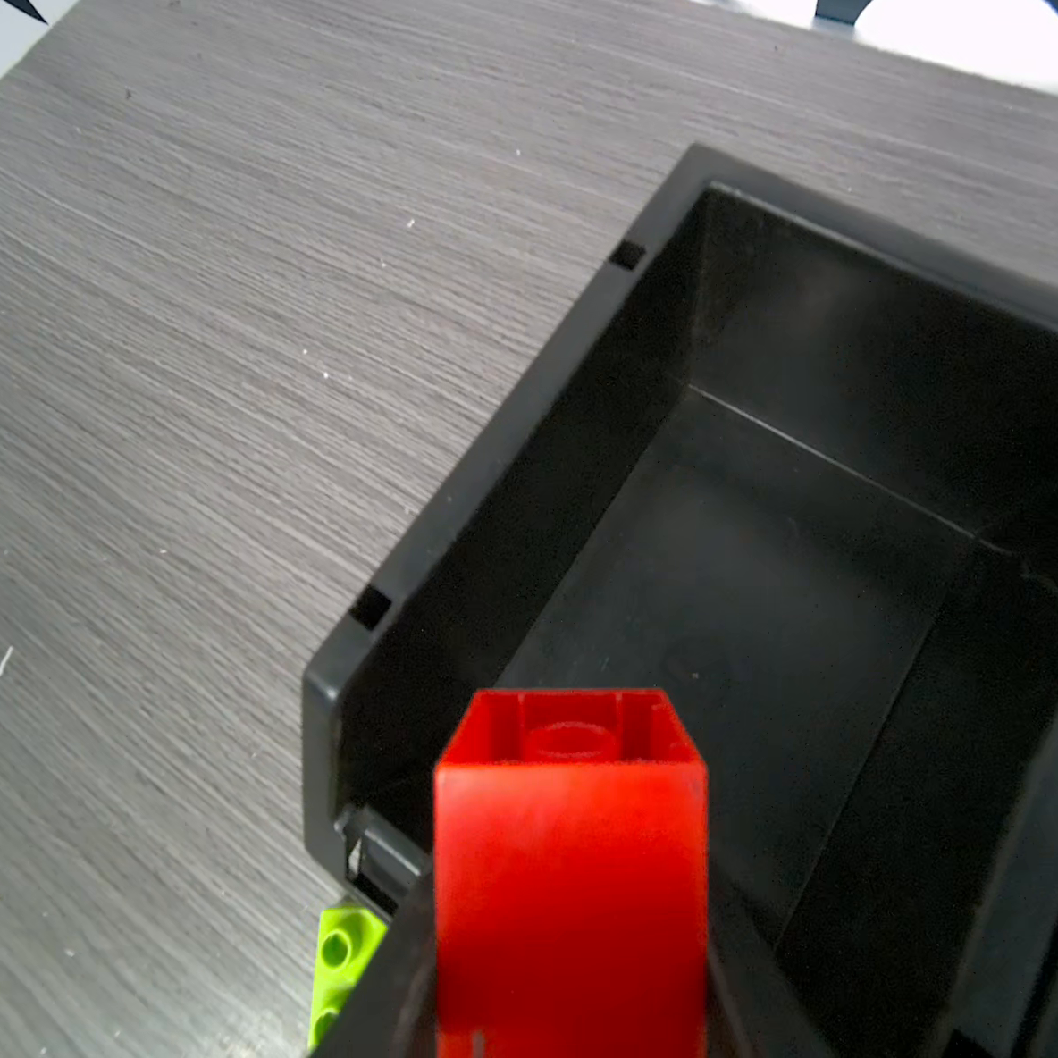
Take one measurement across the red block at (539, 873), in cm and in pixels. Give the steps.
Physical size: about 3.2 cm
Endpoints: (434, 873), (706, 873)
Size in the image = 706 - 434 = 272 px
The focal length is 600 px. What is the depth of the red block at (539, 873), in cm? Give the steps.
Depth = focal length * physical size / size in the image = 600 * 3.2 / 272 = 7.1 cm
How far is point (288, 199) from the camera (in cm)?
27.0
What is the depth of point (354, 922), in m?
0.161
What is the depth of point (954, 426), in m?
0.151
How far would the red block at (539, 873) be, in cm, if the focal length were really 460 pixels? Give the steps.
Depth = focal length * physical size / size in the image = 460 * 3.2 / 272 = 5.4 cm
